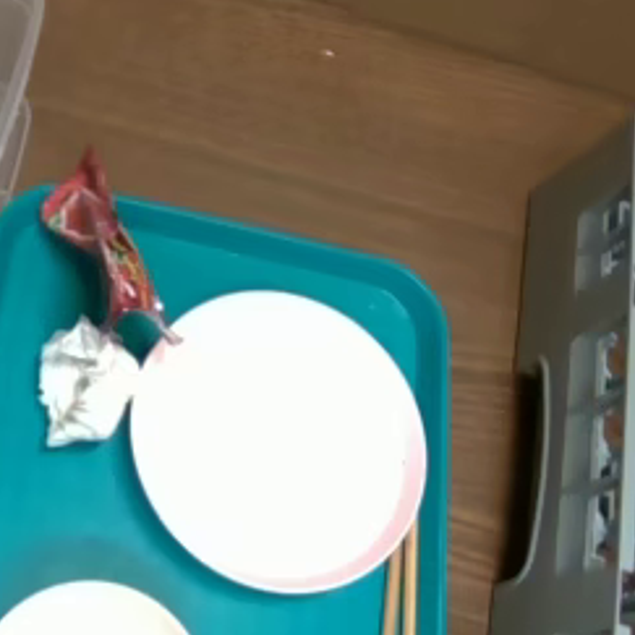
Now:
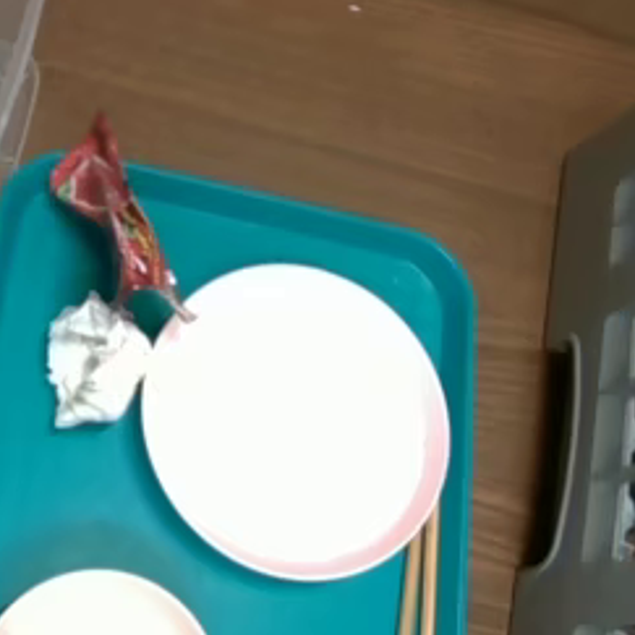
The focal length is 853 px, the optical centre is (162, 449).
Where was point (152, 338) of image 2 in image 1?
[140, 360]
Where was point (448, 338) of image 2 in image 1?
[423, 361]
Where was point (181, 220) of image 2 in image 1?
[167, 250]
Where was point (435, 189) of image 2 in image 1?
[407, 221]
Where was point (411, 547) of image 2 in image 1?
[392, 561]
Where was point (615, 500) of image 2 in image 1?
[585, 514]
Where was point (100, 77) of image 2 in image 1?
[88, 115]
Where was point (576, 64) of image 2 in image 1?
[538, 105]
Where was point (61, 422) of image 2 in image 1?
[53, 440]
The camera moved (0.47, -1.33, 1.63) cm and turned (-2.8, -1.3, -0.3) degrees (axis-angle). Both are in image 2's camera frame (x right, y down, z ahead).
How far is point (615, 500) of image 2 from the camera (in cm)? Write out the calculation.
Match in image 1: (585, 514)
Lens distortion: small
Corrected for the turn = (585, 514) rotated by (2.8, 1.3, 0.3) degrees = (608, 475)
Shift in y = 475 − 500 = -25 px
Pixels from centre = 475 − 449 = 26 px
Depth = (focal length × move down − pixels from centre × move ahead) / shift = (853 × (-1.33) − 26 × 1.63) / (-25) = (-1134.49 − 42.38) / (-25) = -1176.87 / (-25) = 47.1 cm
